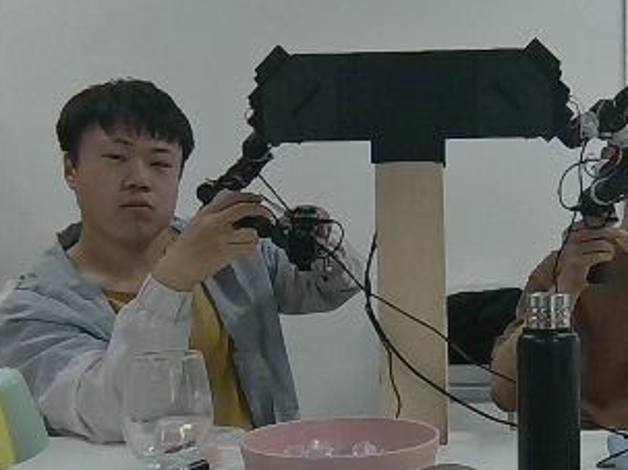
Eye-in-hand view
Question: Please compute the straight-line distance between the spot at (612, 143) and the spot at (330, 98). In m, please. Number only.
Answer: 0.41

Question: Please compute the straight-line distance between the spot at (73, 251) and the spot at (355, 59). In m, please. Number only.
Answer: 0.64

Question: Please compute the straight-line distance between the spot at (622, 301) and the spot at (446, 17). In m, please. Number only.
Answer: 1.16

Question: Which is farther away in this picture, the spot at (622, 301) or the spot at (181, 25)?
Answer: spot at (181, 25)

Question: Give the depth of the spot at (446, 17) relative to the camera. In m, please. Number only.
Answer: 2.57

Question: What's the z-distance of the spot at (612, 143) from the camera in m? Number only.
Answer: 1.35

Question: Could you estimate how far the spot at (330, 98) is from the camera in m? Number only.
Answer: 1.33

